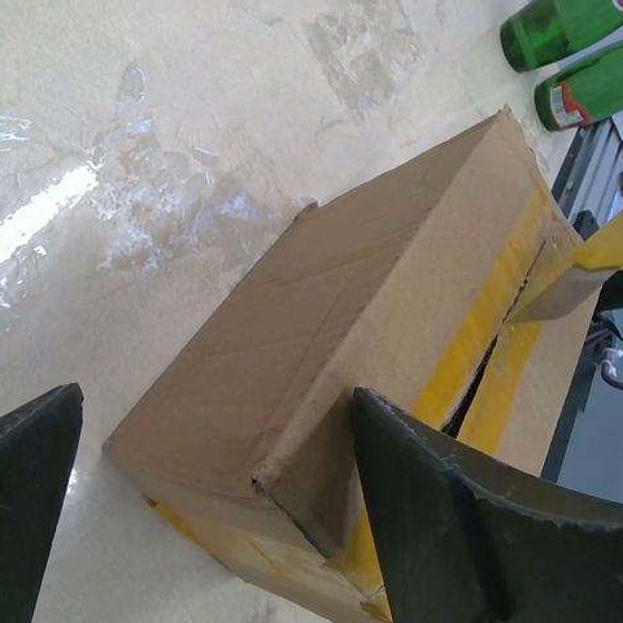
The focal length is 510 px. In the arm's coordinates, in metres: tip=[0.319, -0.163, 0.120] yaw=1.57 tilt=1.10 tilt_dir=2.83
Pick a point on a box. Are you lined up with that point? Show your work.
Box: at (387, 291)
Going straight down, the gripper lands at: (100, 401)
Offset right in the image ≈ 0.053 m
Offset up in the image ≈ 0.034 m
Image right, in the arm's axes = (cos(yaw), sin(yaw)) = (cos(1.57), sin(1.57)) = (0.001, 1.000)
Image up, in the arm's axes = (-sin(yaw), cos(yaw)) = (-1.000, 0.001)
Move = offset right × image right + offset up × image up = 0.053 × (0.001, 1.000) + 0.034 × (-1.000, 0.001) = (-0.034, 0.053) m
New position = tip + move = (0.319, -0.163) + (-0.034, 0.053) = (0.285, -0.110) m
Distance to move = √((-0.034)² + 0.053²) = 0.063 m
Lined up (within 0.02 m)? 0.063 ≥ 0.02, so no
